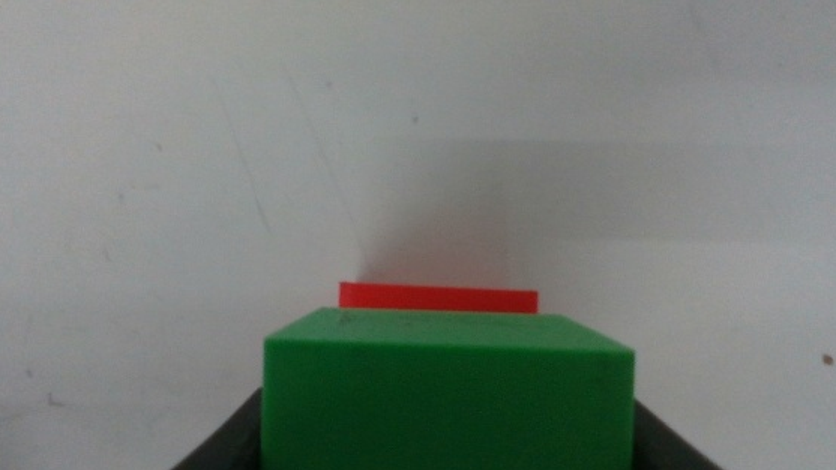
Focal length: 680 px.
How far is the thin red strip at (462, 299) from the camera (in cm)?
20.4
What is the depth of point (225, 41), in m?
0.212
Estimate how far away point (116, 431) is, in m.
0.206
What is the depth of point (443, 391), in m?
0.091
